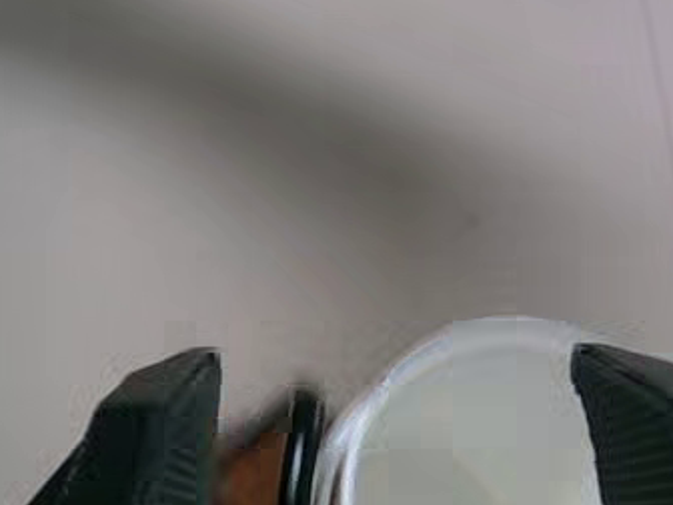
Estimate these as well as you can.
In camera coordinates, the point at [281, 155] has a depth of 31.8cm.
The 3D distance between the point at [653, 229] and the point at [65, 159] comes to 27.2cm.
Looking through the camera, the point at [265, 359] is about 27.6cm away.
